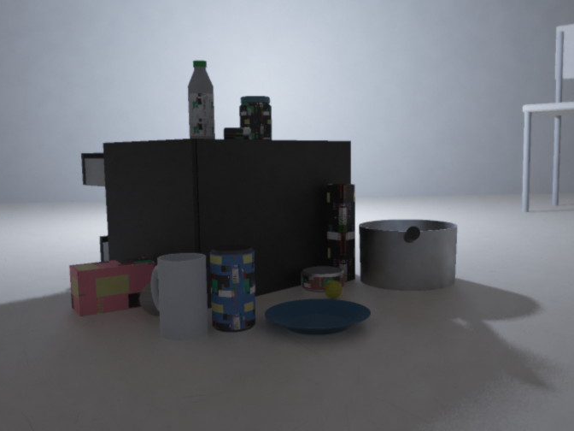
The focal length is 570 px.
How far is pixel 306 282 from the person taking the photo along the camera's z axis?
108.3cm

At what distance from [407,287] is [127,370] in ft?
1.840

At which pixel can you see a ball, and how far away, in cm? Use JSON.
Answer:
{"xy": [333, 289], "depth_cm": 100.7}

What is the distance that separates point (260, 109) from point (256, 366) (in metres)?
0.660

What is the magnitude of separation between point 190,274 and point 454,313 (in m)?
0.430

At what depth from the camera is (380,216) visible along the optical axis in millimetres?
2335

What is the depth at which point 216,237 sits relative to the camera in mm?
982

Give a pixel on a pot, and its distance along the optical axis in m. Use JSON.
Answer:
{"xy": [406, 258], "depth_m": 1.061}

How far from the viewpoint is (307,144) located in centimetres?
112.4

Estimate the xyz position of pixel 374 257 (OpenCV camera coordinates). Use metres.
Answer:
(0.171, 0.083, 1.096)

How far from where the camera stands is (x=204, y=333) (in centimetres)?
83.5

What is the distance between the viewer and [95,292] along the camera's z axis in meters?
0.959

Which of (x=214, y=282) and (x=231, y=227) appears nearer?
(x=214, y=282)

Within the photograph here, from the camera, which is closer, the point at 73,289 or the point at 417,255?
the point at 73,289

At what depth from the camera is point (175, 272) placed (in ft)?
2.640

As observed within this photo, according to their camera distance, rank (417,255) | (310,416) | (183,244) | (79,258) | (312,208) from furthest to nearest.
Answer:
(79,258), (312,208), (417,255), (183,244), (310,416)

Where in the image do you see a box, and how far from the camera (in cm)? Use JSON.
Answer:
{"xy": [108, 285], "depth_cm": 96.9}

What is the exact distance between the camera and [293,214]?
43.62 inches

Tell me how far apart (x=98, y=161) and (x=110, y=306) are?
0.391 m

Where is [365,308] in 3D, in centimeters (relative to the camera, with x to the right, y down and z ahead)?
(12.3, 14.6, 88.4)
